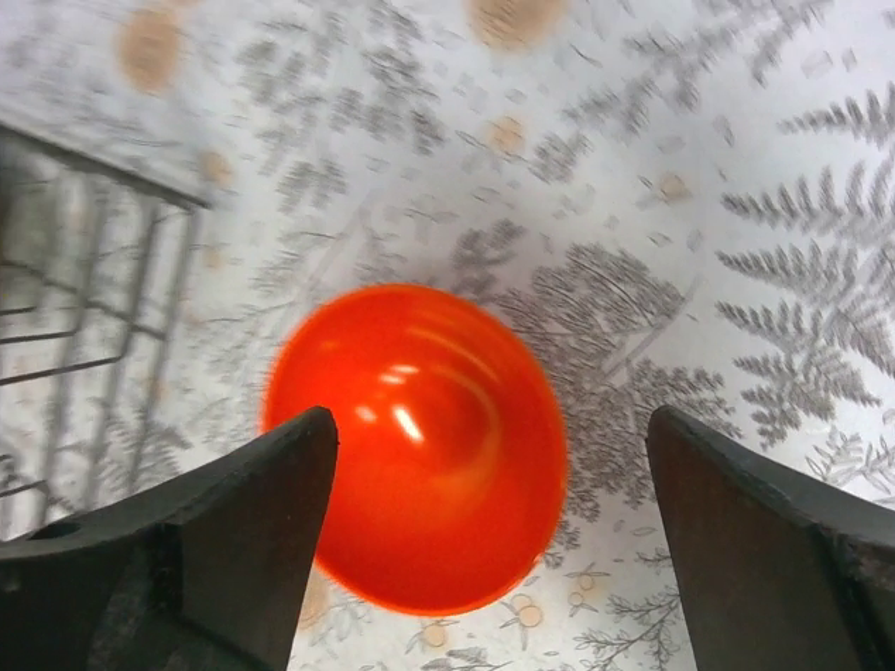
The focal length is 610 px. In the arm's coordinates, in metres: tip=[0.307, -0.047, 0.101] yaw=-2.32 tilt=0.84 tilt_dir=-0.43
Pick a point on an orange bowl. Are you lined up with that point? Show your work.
Orange bowl: pixel (424, 375)
Going straight down, the gripper lands at: (536, 394)
Gap right in the image ≈ -0.049 m
Gap up in the image ≈ 0.001 m
Image right, in the arm's axes = (cos(yaw), sin(yaw)) = (cos(-2.32), sin(-2.32)) = (-0.681, -0.732)
Image up, in the arm's axes = (-sin(yaw), cos(yaw)) = (0.732, -0.681)
Move = gap right × image right + gap up × image up = -0.049 × (-0.681, -0.732) + 0.001 × (0.732, -0.681) = (0.034, 0.035) m
New position = tip + move = (0.307, -0.047) + (0.034, 0.035) = (0.341, -0.012) m
Distance to move = √(0.034² + 0.035²) = 0.049 m
Lined up (within 0.02 m)? 0.049 ≥ 0.02, so no
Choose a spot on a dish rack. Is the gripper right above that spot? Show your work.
Dish rack: pixel (24, 427)
Going straight down, the gripper lands at: (536, 394)
Gap right in the image ≈ -0.316 m
Gap up in the image ≈ -0.045 m
Image right, in the arm's axes = (cos(yaw), sin(yaw)) = (cos(-2.32), sin(-2.32)) = (-0.681, -0.732)
Image up, in the arm's axes = (-sin(yaw), cos(yaw)) = (0.732, -0.681)
Move = gap right × image right + gap up × image up = -0.316 × (-0.681, -0.732) + (-0.045) × (0.732, -0.681) = (0.182, 0.262) m
New position = tip + move = (0.307, -0.047) + (0.182, 0.262) = (0.489, 0.215) m
Distance to move = √(0.182² + 0.262²) = 0.319 m
Lined up (within 0.02 m)? 0.319 ≥ 0.02, so no
